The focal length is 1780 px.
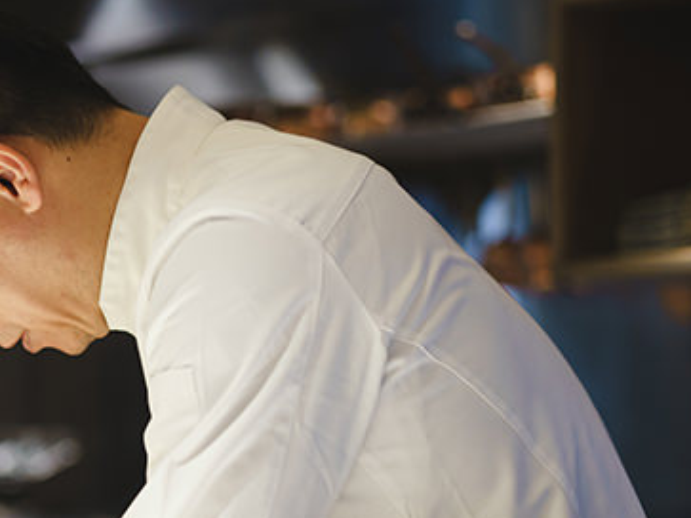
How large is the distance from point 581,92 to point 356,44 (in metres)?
1.24

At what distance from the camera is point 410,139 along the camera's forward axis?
380cm

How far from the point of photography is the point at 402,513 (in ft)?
4.26

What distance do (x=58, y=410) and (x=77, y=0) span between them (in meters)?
1.65

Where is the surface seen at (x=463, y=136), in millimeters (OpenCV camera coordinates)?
(242, -253, 3721)

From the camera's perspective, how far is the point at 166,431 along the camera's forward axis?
48.5 inches

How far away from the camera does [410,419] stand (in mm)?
1302

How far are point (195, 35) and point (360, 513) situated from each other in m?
2.75

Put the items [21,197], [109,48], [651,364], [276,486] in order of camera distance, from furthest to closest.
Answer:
[109,48] → [651,364] → [21,197] → [276,486]

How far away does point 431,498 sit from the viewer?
4.27 ft

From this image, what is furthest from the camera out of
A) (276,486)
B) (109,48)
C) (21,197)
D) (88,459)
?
(88,459)

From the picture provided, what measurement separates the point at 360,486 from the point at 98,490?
3767mm

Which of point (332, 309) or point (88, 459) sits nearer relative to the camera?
point (332, 309)

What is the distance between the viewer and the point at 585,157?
9.03ft

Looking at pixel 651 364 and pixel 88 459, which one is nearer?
pixel 651 364

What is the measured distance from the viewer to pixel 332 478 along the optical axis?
1242 millimetres

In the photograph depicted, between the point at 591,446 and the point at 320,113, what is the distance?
263 cm

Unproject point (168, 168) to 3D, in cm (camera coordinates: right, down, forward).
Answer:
(-14, -7, 141)

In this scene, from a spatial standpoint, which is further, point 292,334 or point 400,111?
point 400,111

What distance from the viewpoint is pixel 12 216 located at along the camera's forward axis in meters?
1.43

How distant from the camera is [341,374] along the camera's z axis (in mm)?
1256

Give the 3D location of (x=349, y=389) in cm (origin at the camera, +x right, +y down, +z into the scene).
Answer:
(0, 9, 126)

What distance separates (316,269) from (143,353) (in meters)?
0.16
